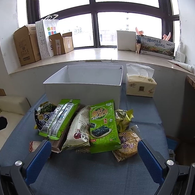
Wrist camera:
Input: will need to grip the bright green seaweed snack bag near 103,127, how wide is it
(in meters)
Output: It measures about 0.068 meters.
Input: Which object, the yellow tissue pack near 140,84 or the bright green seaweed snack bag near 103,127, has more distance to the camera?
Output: The yellow tissue pack, by depth.
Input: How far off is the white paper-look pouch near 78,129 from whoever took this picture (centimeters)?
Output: Roughly 23.5 centimeters from the viewpoint.
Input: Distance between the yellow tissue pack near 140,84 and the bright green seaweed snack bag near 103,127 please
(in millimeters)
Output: roughly 272 millimeters
